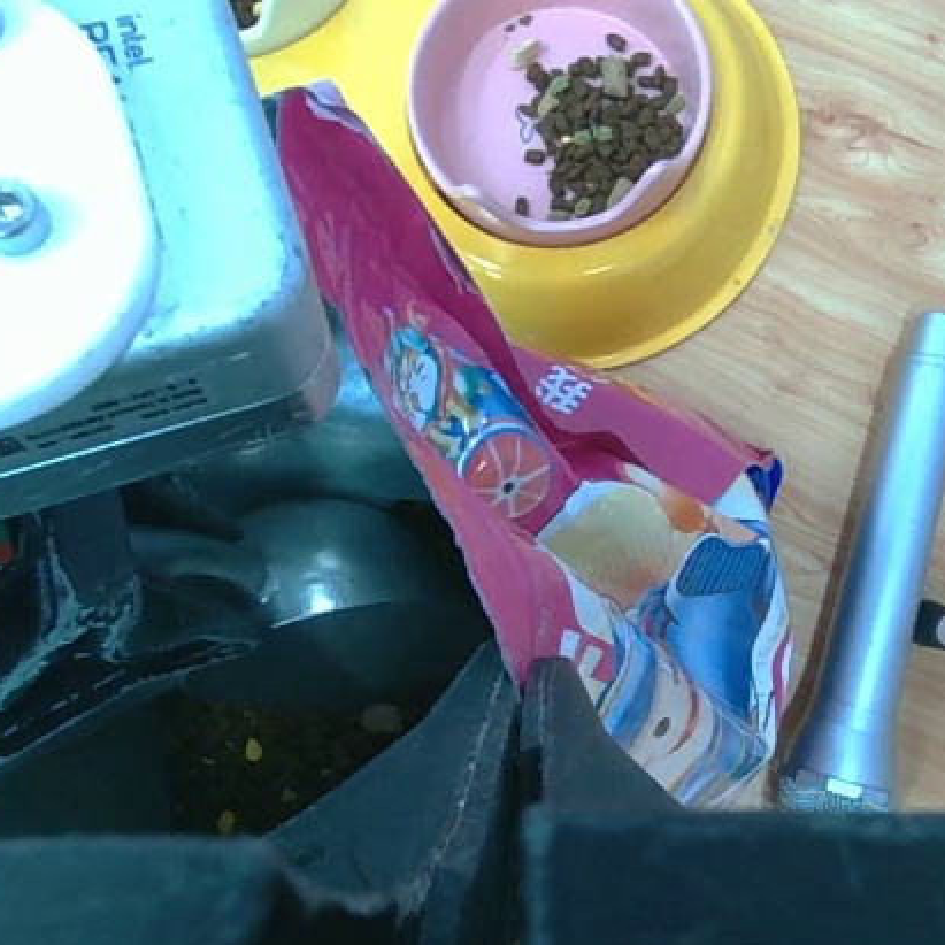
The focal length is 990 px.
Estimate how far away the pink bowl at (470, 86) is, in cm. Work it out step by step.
Actual size ~ 12.6 cm
Edge pixels: (410, 123), (707, 123)
Size in the image = 707 - 410 = 297 px
Distance from the camera = focal length * actual size / size in the image = 990 * 12.6 / 297 = 42.0 cm
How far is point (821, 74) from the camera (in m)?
0.454
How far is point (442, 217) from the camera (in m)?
0.417
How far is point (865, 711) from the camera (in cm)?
39.9
